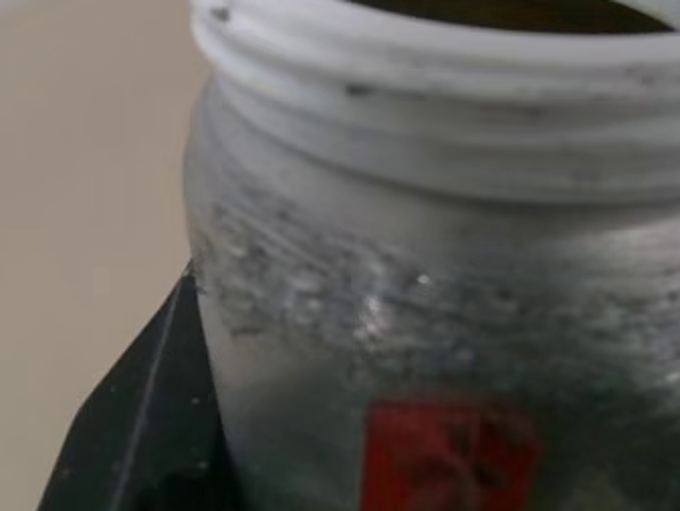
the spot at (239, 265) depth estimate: 6 cm
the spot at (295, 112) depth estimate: 5 cm
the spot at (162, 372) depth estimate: 7 cm
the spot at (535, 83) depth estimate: 5 cm
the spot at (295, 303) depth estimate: 6 cm
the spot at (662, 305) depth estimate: 5 cm
